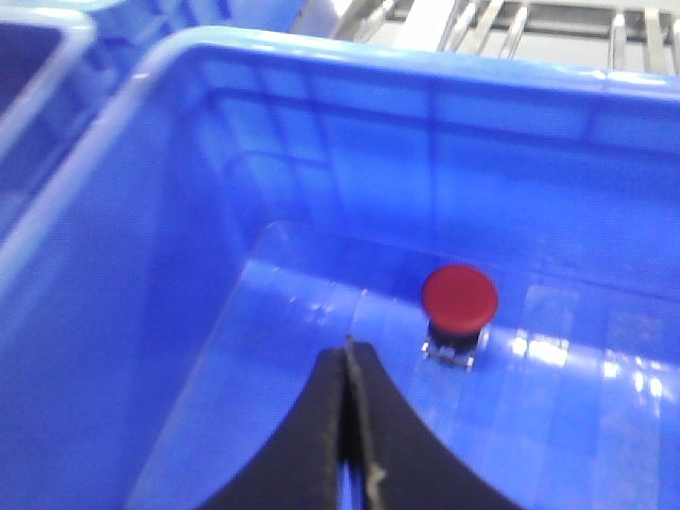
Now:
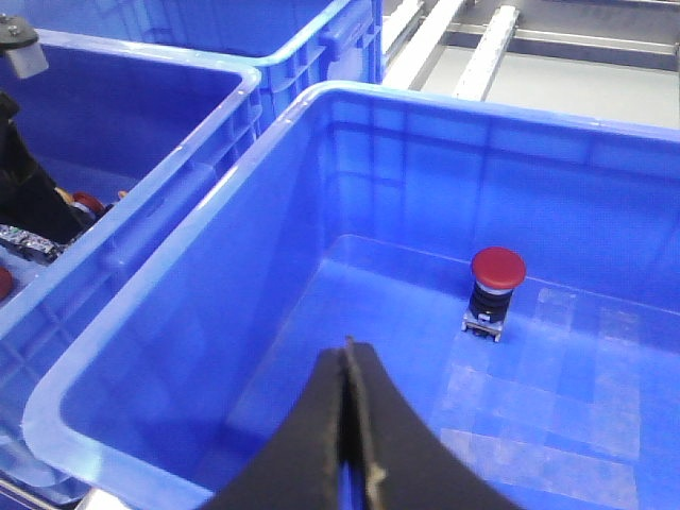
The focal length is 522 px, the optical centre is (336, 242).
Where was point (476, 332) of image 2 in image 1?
[441, 360]
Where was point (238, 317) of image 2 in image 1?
[100, 403]
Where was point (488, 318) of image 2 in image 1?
[452, 351]
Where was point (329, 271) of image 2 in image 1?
[255, 278]
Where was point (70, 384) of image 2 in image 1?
out of view
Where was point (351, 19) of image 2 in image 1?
out of view
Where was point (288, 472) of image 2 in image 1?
on the gripper
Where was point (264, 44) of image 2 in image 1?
out of view
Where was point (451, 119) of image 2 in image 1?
[372, 83]
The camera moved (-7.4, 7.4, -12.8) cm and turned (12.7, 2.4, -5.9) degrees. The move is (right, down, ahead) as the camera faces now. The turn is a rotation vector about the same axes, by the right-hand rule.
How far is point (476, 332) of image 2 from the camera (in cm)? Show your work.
In image 1: (441, 360)
Lens distortion: small
Corrected for the turn = (441, 360) rotated by (-12.7, -2.4, 5.9) degrees = (406, 499)
Parallax in y = 499 − 332 = 167 px
Pixels from centre = 499 − 242 = 257 px
Depth = (focal length × move down − pixels from centre × move ahead) ÷ parallax = (522 × 7.4 − 257 × (-12.8)) ÷ 167 = (3862.8 − (-3289.6)) ÷ 167 = 7152.4 ÷ 167 = 42.8 cm
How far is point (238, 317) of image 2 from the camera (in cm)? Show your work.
In image 1: (100, 403)
Lens distortion: small
Corrected for the turn = (100, 403) rotated by (-12.7, -2.4, 5.9) degrees = (25, 516)
Parallax in x = 25 − 238 = -213 px
Pixels from centre = 25 − 336 = -311 px
Depth = (focal length × move right − pixels from centre × move ahead) ÷ parallax = (522 × (-7.4) − (-311) × (-12.8)) ÷ (-213) = (-3862.8 − 3980.8) ÷ (-213) = -7843.6 ÷ (-213) = 36.8 cm
